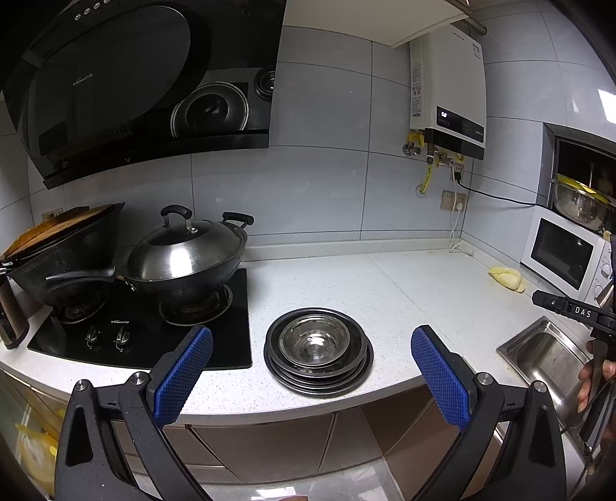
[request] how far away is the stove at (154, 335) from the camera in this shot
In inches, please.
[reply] around 17.1in
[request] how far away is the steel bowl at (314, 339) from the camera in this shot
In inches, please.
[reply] around 17.5in
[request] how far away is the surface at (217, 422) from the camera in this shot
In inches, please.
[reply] around 12.3in
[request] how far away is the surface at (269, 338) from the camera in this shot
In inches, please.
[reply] around 16.2in
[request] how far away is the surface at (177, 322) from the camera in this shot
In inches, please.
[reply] around 18.9in
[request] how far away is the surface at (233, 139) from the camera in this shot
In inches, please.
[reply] around 23.0in
